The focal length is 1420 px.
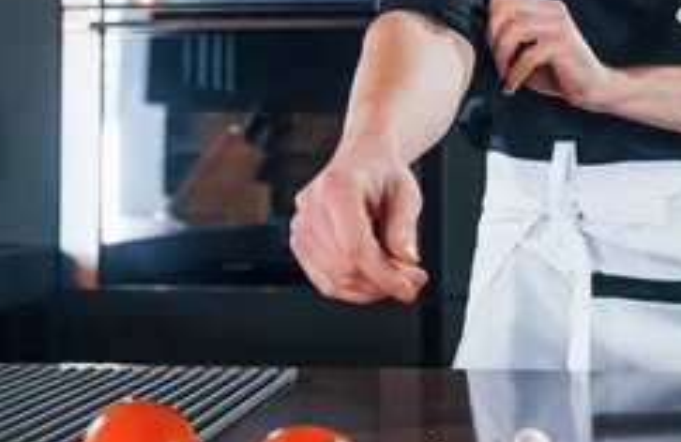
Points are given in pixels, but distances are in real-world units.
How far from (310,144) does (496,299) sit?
2.28ft

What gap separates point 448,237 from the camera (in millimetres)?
2442

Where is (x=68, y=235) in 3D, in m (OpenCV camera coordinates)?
(-0.49, 0.02, 2.61)

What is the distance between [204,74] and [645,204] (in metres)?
0.99

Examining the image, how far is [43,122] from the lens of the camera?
103 inches

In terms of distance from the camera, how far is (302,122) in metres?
2.55

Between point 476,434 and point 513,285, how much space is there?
2.64 feet

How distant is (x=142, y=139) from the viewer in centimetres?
259

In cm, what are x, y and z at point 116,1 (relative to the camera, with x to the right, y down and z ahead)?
(-40, -40, 258)

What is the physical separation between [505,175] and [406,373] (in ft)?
1.73

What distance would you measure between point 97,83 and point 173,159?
194 millimetres

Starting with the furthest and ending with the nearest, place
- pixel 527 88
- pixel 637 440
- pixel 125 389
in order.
1. pixel 527 88
2. pixel 125 389
3. pixel 637 440

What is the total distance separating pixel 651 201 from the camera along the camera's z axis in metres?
1.88

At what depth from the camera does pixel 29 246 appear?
8.54 ft

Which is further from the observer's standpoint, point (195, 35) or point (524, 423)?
point (195, 35)

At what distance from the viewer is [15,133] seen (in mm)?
2633

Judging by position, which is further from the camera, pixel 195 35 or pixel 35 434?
pixel 195 35

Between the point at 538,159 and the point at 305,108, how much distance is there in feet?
2.34

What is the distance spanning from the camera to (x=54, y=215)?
8.58 ft

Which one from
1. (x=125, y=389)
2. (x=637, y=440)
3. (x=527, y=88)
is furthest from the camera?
(x=527, y=88)

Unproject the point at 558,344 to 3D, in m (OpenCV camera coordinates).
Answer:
(0.30, 0.17, 1.93)

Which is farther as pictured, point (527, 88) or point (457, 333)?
point (457, 333)

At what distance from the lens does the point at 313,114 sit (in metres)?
2.54
